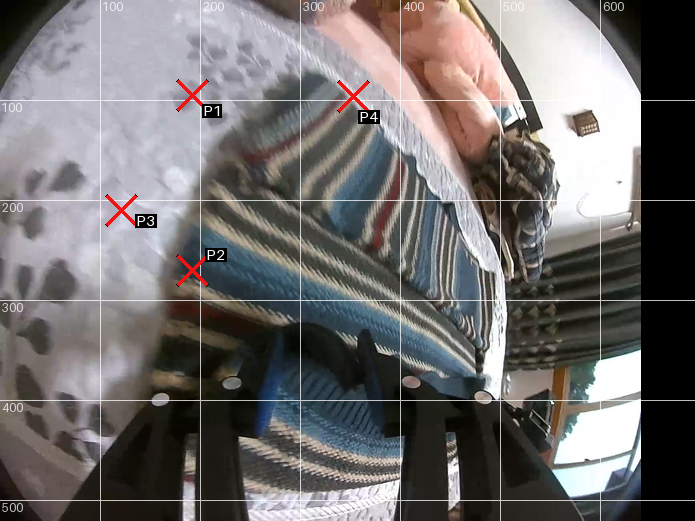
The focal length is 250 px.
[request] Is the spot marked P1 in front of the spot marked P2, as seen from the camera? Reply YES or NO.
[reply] NO.
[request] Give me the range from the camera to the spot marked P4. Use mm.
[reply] 285 mm.
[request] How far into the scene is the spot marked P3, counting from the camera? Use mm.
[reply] 105 mm.
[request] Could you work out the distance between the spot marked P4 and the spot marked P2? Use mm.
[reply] 323 mm.
